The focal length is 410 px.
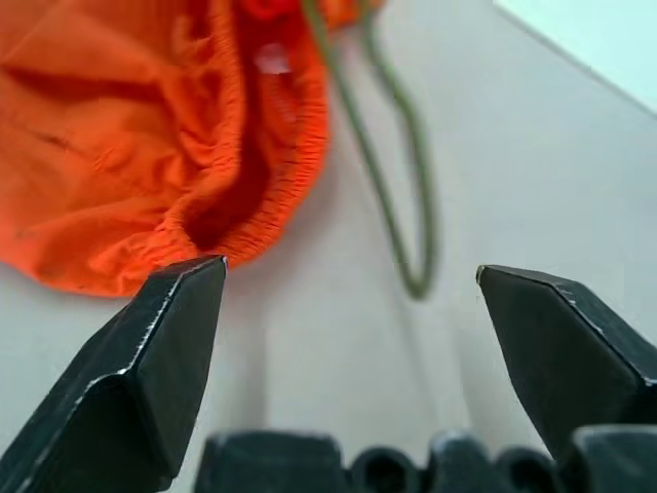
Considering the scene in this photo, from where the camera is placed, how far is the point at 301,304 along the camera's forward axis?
0.157 metres

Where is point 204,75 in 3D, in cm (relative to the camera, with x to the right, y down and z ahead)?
(-4.9, -7.1, 16.9)

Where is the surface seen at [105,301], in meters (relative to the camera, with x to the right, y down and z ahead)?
(-0.080, 0.020, 0.148)

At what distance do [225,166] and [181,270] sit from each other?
0.230 feet

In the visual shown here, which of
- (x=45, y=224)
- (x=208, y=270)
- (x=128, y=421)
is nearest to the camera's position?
(x=128, y=421)

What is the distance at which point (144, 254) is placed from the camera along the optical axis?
0.127m

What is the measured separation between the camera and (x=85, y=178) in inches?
5.85

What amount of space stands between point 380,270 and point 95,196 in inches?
4.39

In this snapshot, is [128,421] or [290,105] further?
[290,105]

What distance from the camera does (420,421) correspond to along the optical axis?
13.6cm

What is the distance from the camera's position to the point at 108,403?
0.182 feet

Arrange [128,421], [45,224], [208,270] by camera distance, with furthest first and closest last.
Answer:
[45,224], [208,270], [128,421]

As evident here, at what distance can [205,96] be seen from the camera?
166 mm

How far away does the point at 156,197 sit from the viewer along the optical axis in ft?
0.483

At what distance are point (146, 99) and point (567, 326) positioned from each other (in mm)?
166

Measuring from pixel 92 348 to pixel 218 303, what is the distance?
1.44 inches

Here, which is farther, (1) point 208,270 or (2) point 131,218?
(2) point 131,218

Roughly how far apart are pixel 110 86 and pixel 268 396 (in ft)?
0.450

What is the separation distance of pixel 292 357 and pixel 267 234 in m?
0.045

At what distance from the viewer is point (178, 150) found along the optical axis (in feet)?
0.517

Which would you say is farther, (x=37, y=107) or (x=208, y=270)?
(x=37, y=107)

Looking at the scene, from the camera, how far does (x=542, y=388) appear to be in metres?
0.076

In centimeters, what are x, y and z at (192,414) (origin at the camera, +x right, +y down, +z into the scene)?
(-2.4, 3.1, 7.4)
